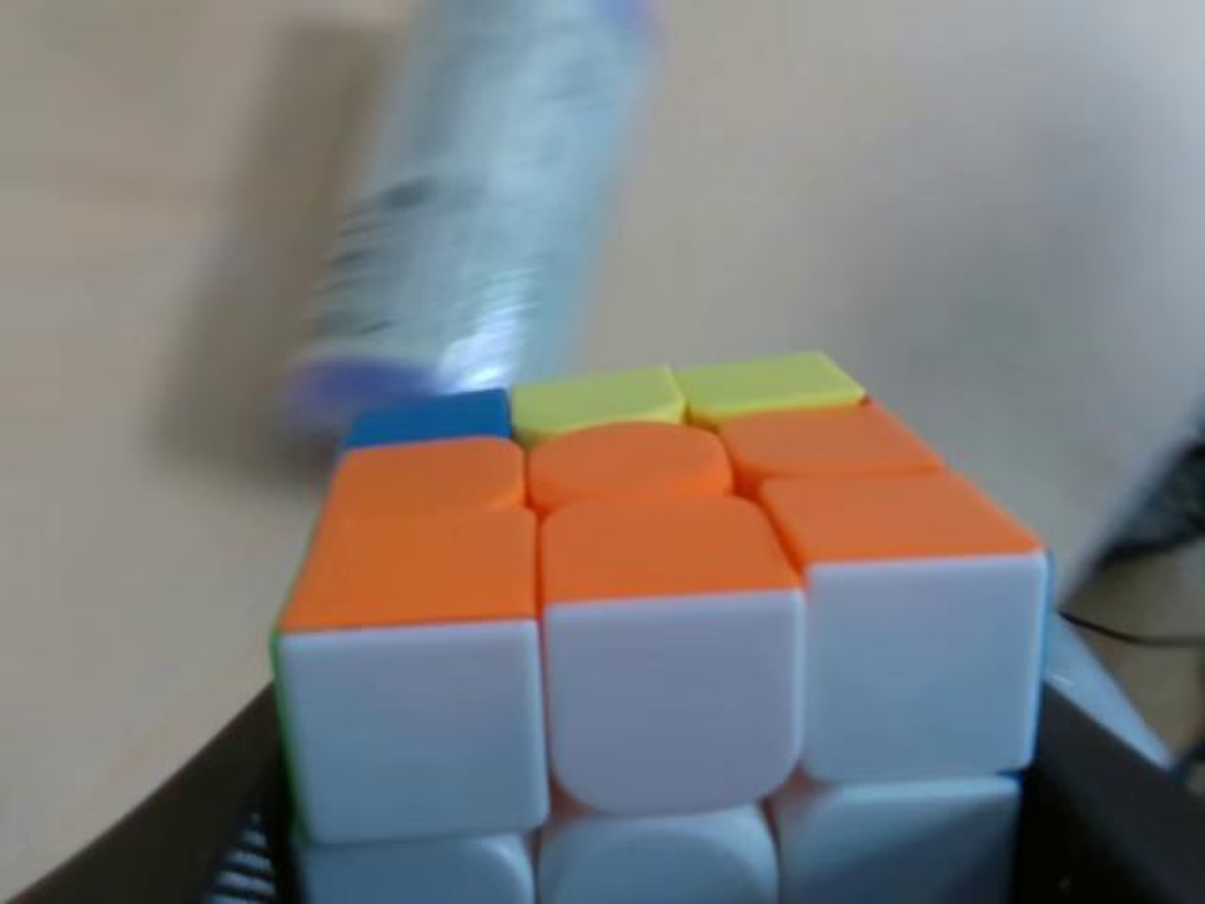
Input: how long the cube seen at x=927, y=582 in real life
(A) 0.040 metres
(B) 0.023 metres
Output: (B) 0.023 metres
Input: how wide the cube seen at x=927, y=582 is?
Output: 0.016 metres.
